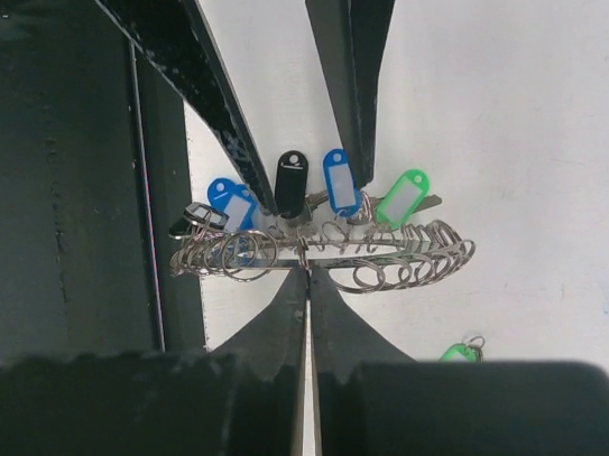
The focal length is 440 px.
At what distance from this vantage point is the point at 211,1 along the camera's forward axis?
30.9 centimetres

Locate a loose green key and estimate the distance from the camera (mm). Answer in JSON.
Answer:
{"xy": [459, 350], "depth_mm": 324}

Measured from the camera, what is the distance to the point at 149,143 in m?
0.317

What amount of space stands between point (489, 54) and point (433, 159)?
0.277ft

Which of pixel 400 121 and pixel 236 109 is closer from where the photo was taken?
pixel 236 109

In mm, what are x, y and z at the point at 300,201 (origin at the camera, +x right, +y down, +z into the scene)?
(-3, -19, 310)

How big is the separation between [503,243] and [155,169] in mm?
260

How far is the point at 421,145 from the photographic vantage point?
31.2cm

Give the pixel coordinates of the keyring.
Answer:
(400, 257)

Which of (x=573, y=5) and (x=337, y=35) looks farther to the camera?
(x=573, y=5)

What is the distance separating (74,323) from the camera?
1.066ft

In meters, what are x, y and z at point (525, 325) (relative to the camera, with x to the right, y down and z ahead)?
(0.166, 0.073, 0.324)

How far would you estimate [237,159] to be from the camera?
5.13 inches

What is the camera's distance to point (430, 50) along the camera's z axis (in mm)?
307

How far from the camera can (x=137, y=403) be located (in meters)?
0.031

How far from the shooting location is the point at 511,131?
1.021 ft

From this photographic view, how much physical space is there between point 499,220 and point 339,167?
124mm

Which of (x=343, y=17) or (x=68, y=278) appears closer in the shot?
(x=343, y=17)

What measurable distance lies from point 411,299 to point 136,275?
20.3 centimetres
